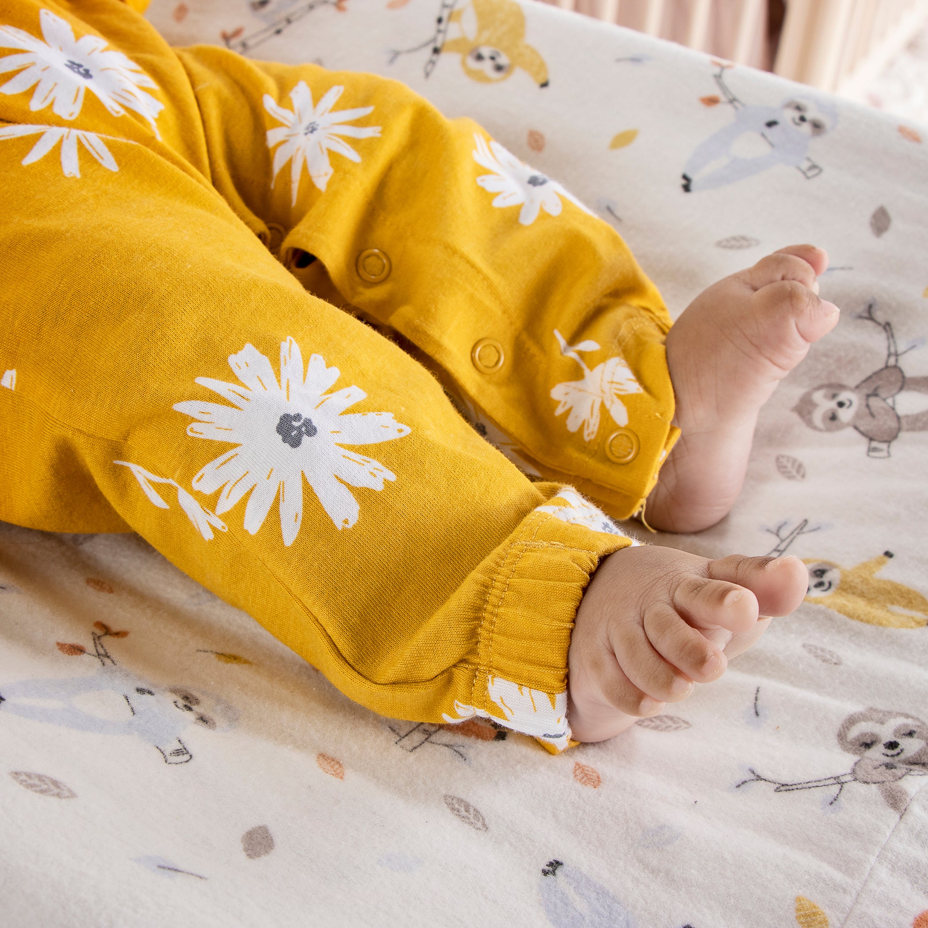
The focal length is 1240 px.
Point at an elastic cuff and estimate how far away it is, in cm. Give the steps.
Position in the image: (538, 618)
Edges: (505, 726), (576, 490)
Size in pixels = √((576 - 505)² + (726 - 490)²) = 246 px
Actual size ≈ 7.2 cm
Distance = focal length · actual size / size in pixels = 1240 · 7.2 / 246 = 36.3 cm
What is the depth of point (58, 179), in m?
0.423
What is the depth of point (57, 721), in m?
0.366
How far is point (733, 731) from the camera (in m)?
0.396
